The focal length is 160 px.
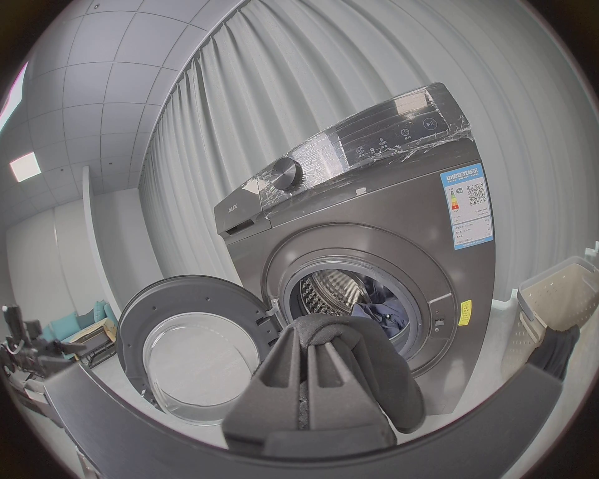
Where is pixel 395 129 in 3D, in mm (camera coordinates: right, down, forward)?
(129, -148, 172)

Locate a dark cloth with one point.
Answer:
(556, 350)

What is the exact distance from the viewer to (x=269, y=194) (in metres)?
0.31

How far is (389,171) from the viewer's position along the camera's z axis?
0.20 m

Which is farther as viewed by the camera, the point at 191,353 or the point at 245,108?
the point at 245,108

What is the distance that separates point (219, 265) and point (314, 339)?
1.50 m

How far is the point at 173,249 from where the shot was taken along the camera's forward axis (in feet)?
6.77

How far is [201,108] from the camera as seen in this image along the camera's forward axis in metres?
1.07

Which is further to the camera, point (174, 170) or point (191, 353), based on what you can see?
point (174, 170)

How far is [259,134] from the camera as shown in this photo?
86.7cm

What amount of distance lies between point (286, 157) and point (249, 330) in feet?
1.33

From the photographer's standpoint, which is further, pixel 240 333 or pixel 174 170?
pixel 174 170

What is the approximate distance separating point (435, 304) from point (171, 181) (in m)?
2.47

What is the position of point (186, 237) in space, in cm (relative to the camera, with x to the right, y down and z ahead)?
(-132.7, -2.2, 166.0)

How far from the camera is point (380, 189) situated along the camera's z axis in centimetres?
21.1

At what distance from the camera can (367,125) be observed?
0.19m

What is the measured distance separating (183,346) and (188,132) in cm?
185.7

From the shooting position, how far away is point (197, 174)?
127.3cm
